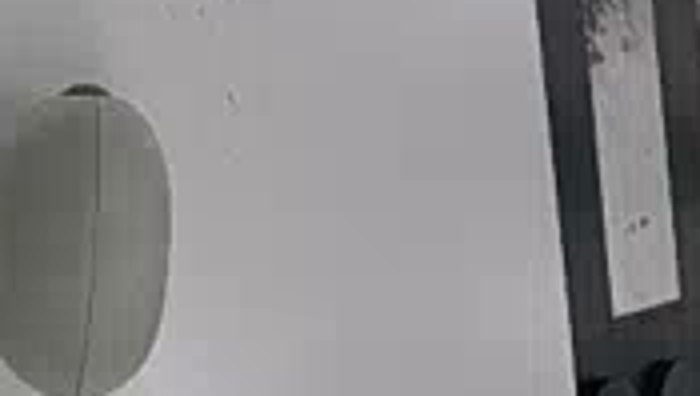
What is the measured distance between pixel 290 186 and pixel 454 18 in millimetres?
134

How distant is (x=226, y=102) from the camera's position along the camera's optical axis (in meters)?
0.29

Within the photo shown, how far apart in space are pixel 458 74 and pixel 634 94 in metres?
2.16

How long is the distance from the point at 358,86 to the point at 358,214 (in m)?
0.05

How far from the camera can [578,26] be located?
224.5cm

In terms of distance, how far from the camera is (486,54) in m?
0.42

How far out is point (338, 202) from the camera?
33.3 centimetres

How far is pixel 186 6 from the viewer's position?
282 mm

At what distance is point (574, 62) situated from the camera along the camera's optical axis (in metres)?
2.22

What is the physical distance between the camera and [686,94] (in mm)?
2713

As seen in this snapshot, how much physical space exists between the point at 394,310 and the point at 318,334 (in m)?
0.05

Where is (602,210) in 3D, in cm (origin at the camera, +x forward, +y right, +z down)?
(226.3, 58.9, 3.3)

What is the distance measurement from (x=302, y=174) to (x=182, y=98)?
0.06m

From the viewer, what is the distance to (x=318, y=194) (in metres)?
0.32

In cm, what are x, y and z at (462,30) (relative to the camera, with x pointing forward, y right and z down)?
(40.8, 4.7, -7.4)

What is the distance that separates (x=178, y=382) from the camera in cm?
26.7

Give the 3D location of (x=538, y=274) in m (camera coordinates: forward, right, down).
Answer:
(0.441, 0.087, 0.037)

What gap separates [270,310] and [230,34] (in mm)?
96
